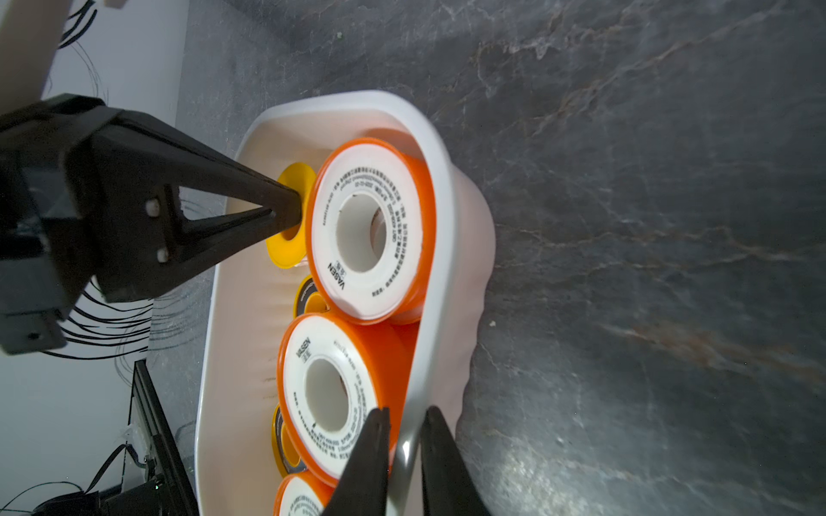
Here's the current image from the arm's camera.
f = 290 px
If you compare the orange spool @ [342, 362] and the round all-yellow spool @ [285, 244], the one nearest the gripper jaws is the orange spool.
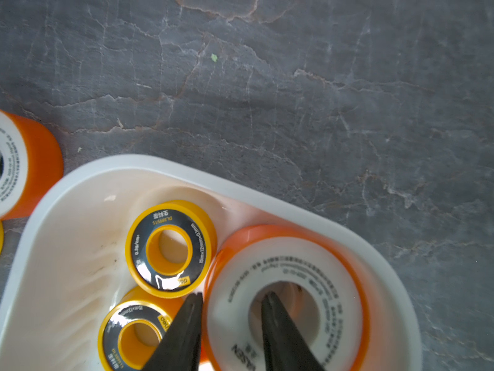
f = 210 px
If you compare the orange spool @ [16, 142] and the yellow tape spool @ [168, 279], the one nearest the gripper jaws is the yellow tape spool.
